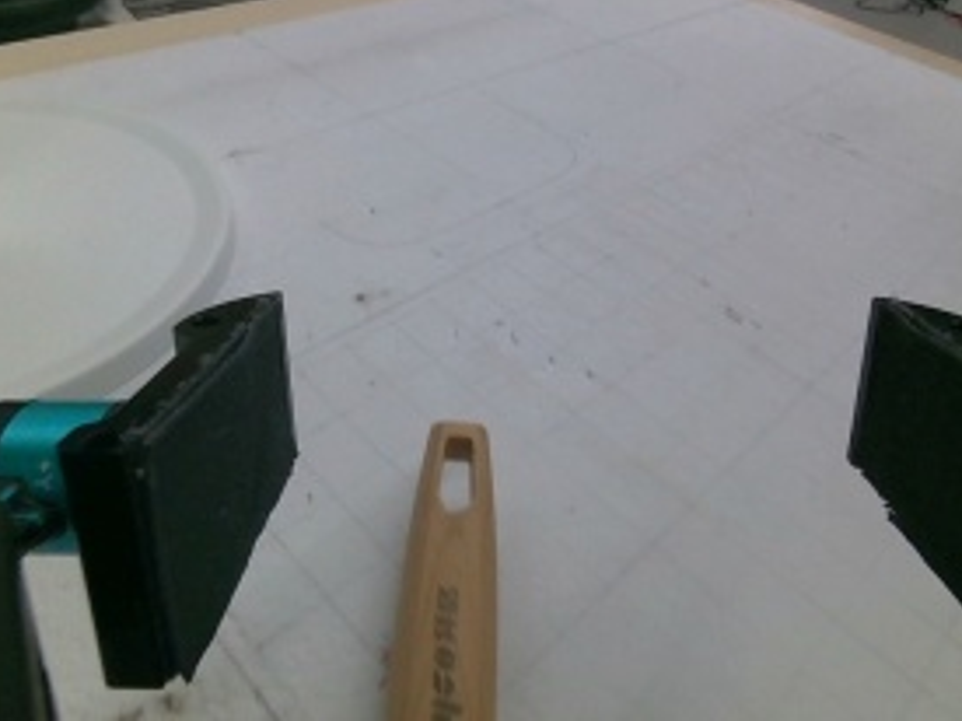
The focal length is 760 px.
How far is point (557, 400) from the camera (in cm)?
25.9
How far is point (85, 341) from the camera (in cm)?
24.3
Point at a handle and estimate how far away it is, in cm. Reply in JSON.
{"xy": [449, 582], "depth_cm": 17.7}
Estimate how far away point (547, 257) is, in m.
0.32
